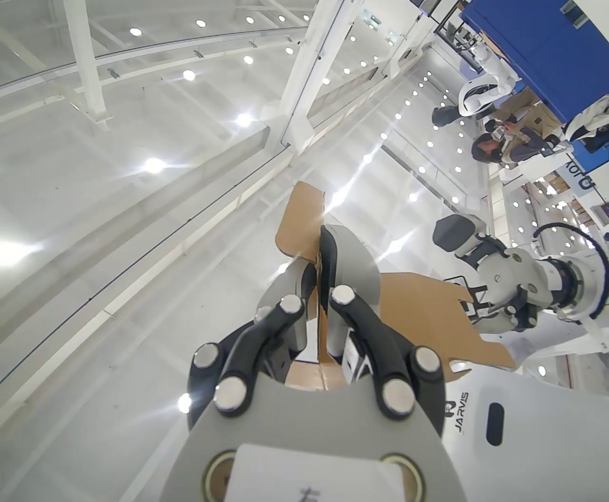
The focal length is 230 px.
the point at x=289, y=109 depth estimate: 4.4 m
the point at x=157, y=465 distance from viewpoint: 2.9 m
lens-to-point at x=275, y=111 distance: 4.5 m
